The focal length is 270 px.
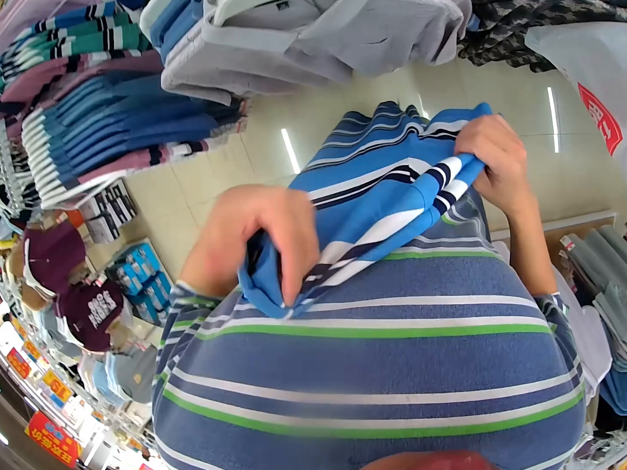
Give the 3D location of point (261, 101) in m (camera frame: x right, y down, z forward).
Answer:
(-0.245, -0.633, 1.122)

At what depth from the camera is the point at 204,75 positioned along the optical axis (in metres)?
0.327

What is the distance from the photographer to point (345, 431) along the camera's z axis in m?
0.128

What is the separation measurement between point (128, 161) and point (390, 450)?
0.600m

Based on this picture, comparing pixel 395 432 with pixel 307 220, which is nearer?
pixel 395 432

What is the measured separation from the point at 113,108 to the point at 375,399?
0.635m

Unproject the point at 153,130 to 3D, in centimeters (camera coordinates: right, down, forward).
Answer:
(-34.1, -22.5, 45.6)

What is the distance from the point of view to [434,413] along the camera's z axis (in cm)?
12.5

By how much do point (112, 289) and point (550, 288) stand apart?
2.209 meters

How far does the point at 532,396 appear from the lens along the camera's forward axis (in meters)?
0.113

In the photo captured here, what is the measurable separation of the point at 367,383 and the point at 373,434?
0.036 metres

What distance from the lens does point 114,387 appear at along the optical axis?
1372 mm

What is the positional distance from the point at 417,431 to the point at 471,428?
37mm

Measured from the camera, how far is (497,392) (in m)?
0.122

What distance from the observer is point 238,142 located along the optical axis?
4.838 ft

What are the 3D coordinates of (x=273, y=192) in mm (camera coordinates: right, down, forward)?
(-31, -33, 203)

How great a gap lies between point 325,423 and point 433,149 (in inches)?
11.91

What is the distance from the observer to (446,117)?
326 mm

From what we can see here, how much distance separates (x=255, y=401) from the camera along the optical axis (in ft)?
0.511
